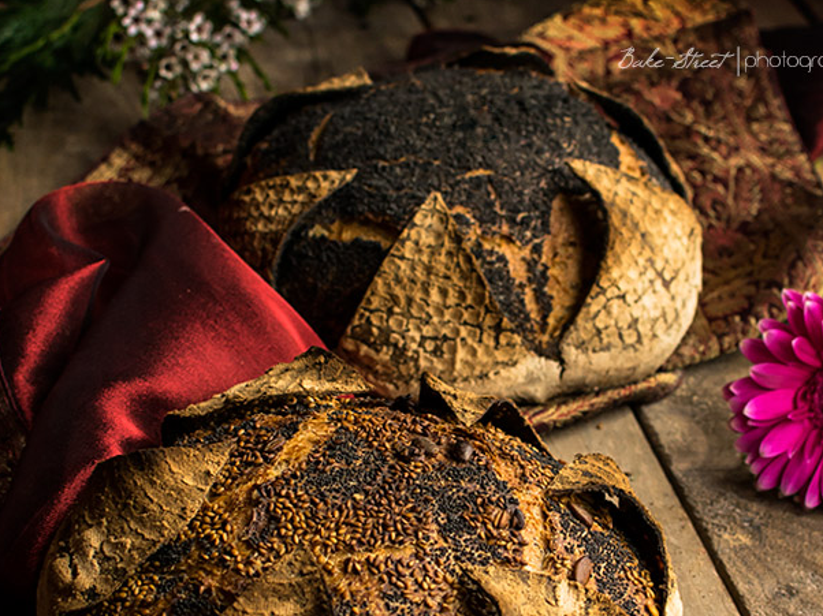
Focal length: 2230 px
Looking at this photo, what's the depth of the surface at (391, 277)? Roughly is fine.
94 centimeters
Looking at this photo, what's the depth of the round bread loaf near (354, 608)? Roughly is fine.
76 centimeters
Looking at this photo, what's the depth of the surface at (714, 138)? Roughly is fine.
111 centimeters
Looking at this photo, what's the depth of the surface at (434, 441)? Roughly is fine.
81 centimeters
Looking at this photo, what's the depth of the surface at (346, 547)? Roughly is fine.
77 centimeters
